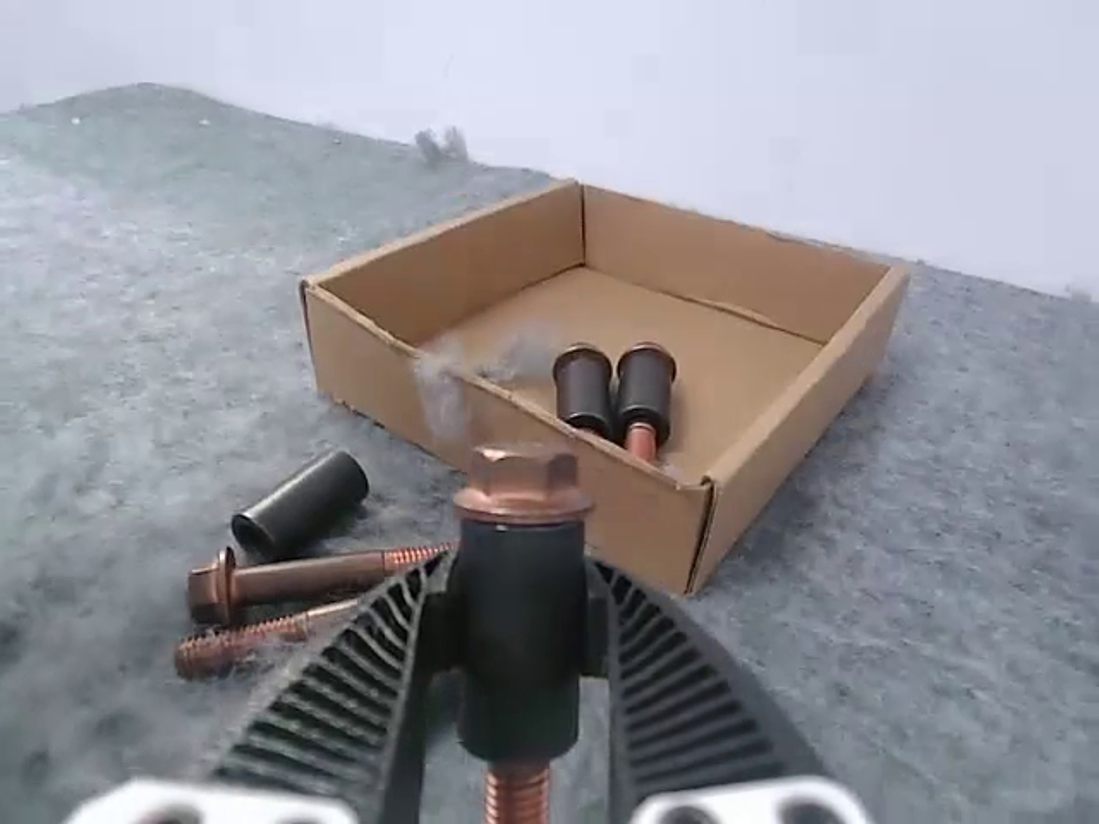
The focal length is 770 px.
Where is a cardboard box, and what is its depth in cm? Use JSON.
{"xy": [777, 325], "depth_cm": 30.9}
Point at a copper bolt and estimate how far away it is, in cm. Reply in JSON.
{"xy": [218, 587], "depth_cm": 18.2}
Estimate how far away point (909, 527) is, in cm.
22.1
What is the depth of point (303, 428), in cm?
24.7
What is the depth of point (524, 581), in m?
0.11
